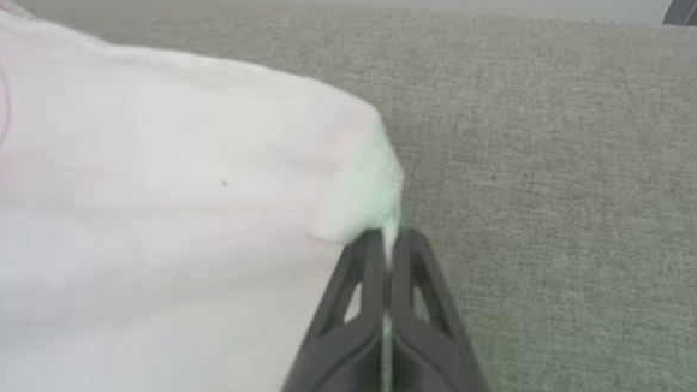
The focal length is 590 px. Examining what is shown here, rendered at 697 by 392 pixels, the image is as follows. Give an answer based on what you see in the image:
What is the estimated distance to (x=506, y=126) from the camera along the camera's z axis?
0.684 feet

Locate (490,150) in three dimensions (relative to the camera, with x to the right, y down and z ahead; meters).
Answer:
(0.049, -0.015, 0.203)

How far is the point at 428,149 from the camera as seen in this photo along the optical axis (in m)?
0.205

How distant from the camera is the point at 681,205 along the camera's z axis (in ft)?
0.621

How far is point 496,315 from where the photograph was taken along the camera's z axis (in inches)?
6.79

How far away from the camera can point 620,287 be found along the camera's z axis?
0.175 m

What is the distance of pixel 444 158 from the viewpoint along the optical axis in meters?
0.202

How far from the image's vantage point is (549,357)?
0.165 m

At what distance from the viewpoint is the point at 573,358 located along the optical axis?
0.541 ft

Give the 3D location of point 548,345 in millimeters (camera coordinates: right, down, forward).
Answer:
(56, 41, 167)

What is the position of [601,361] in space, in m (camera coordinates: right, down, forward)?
(0.069, 0.045, 0.164)

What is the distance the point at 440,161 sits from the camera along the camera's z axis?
0.201 m
